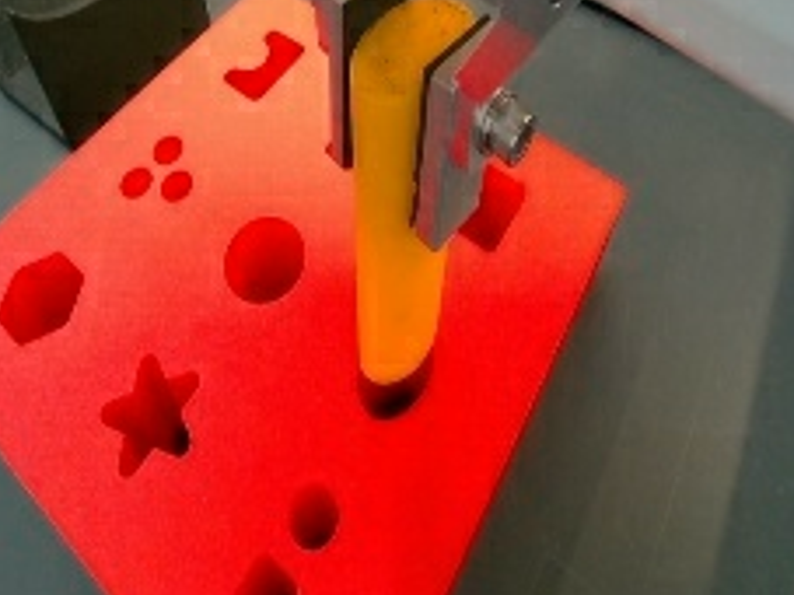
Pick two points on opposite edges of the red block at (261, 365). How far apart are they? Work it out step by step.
Actual size ≈ 22.7 cm
Opposite edges: (7, 221), (491, 496)
Size in pixels = √((491 − 7)² + (496 − 221)²) = 557 px
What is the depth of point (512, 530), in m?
0.232
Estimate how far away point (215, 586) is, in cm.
17.7
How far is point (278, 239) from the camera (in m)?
0.251
